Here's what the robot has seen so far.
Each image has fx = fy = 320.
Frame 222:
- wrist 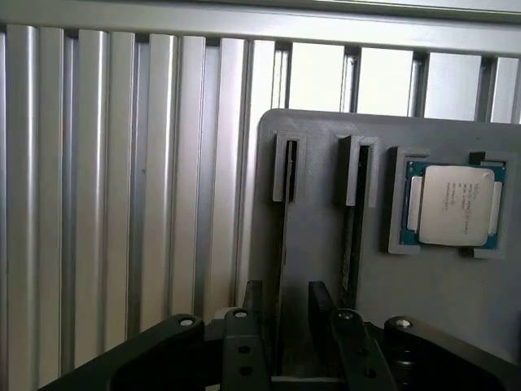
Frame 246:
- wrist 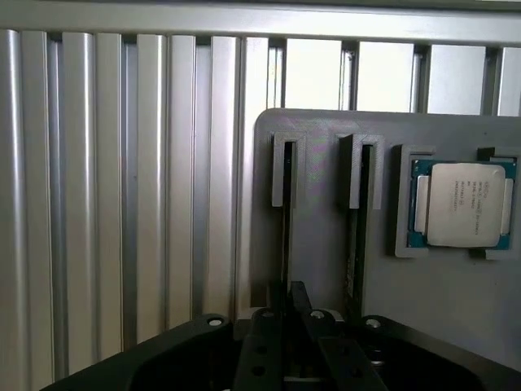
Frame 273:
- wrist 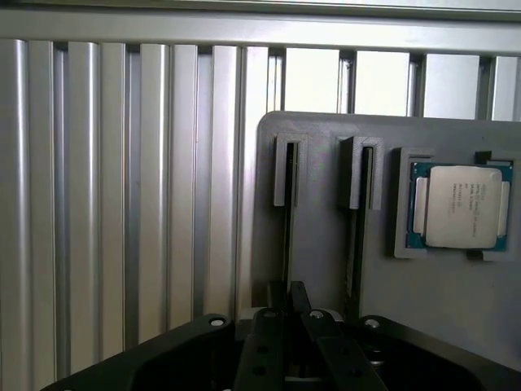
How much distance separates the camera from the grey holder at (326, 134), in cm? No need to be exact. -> roughly 17 cm
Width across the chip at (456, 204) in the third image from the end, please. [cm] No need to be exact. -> roughly 5 cm
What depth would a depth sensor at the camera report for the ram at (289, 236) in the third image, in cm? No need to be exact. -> roughly 16 cm
